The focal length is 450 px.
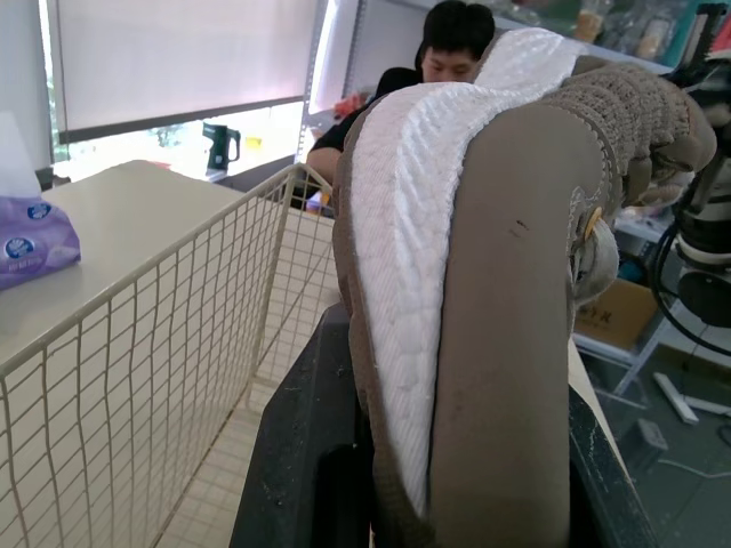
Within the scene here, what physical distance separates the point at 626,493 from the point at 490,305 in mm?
32

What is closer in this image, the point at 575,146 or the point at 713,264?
the point at 575,146

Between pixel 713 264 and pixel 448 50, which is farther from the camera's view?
pixel 448 50

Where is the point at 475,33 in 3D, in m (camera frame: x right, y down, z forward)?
(0.246, -0.554, 1.019)

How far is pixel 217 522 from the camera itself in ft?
0.980

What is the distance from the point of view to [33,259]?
1.507ft

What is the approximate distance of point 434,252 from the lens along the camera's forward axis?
6.2 centimetres

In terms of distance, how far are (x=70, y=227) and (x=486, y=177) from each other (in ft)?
1.821

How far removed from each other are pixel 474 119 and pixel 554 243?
0.082ft

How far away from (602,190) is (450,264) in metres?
0.053

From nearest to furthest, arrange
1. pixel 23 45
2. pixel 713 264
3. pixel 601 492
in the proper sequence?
pixel 601 492
pixel 713 264
pixel 23 45

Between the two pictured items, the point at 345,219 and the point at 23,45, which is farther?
the point at 23,45

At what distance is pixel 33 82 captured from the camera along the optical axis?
810 millimetres

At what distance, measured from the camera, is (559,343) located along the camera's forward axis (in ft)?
0.198

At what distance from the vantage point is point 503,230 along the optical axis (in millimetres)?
62

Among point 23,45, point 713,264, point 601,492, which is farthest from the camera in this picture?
point 23,45

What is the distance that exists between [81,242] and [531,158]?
0.594 meters

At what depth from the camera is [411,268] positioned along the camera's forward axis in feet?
0.199

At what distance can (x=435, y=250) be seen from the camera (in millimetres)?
62

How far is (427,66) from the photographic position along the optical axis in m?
1.103

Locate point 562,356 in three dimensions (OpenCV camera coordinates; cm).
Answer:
(2.6, 1.1, 6.0)

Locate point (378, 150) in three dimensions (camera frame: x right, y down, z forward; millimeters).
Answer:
(2, -19, 67)

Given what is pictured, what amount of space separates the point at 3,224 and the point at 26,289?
67mm
